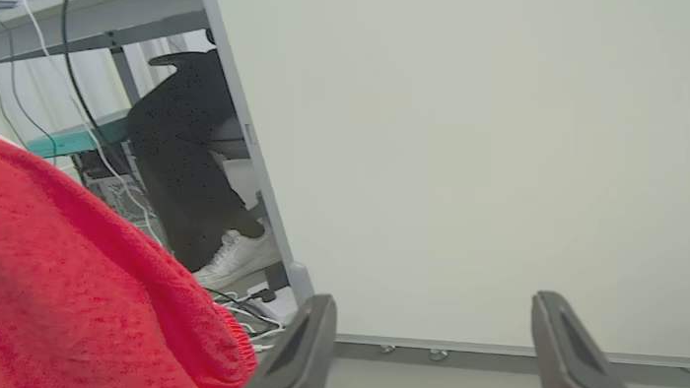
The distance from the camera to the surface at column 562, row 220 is seventy centimetres.
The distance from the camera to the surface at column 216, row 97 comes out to one hundred fifty-nine centimetres.
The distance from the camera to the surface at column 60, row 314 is eighteen centimetres.
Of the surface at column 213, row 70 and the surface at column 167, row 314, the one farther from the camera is the surface at column 213, row 70.
